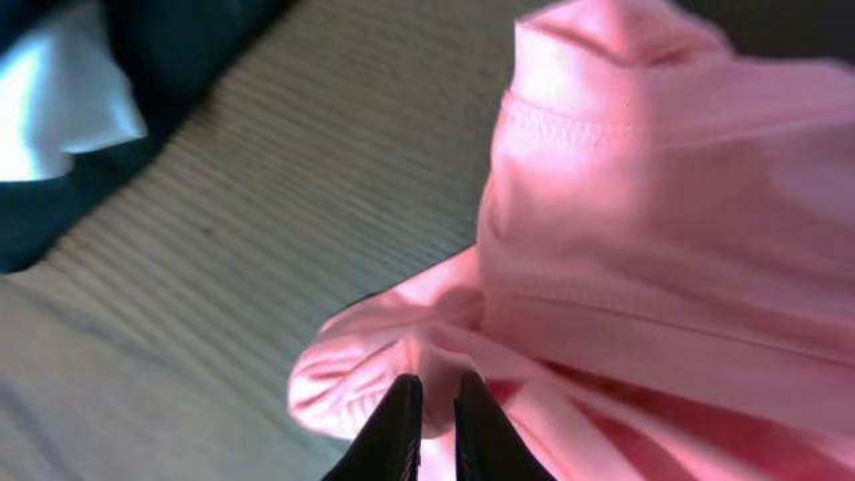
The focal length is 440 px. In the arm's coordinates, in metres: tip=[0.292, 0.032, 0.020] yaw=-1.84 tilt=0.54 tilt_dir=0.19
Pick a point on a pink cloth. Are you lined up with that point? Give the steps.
Pink cloth: pixel (643, 306)
Where the gripper would land: (455, 360)
Offset right in the picture ≈ 0.048 m
Offset up in the picture ≈ 0.018 m
Picture right, in the arm's axes = (cos(yaw), sin(yaw)) = (cos(-1.84), sin(-1.84)) = (-0.266, -0.964)
Picture up, in the arm's axes = (-sin(yaw), cos(yaw)) = (0.964, -0.266)
Move = offset right × picture right + offset up × picture up = 0.048 × (-0.266, -0.964) + 0.018 × (0.964, -0.266) = (0.005, -0.051) m
Target = tip + move = (0.292, 0.032) + (0.005, -0.051) = (0.297, -0.019) m
Distance to move = √(0.005² + (-0.051)²) = 0.051 m
Lined up (within 0.02 m)? 0.051 ≥ 0.02, so no
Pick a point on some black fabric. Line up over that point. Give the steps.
Black fabric: pixel (179, 39)
Where the gripper would land: (455, 360)
Offset right in the picture ≈ -0.077 m
Offset up in the picture ≈ 0.092 m
Picture right, in the arm's axes = (cos(yaw), sin(yaw)) = (cos(-1.84), sin(-1.84)) = (-0.266, -0.964)
Picture up, in the arm's axes = (-sin(yaw), cos(yaw)) = (0.964, -0.266)
Move = offset right × picture right + offset up × picture up = -0.077 × (-0.266, -0.964) + 0.092 × (0.964, -0.266) = (0.109, 0.050) m
Target = tip + move = (0.292, 0.032) + (0.109, 0.050) = (0.401, 0.082) m
Distance to move = √(0.109² + 0.050²) = 0.120 m
Lined up before moving (within 0.02 m)? 0.120 ≥ 0.02, so no
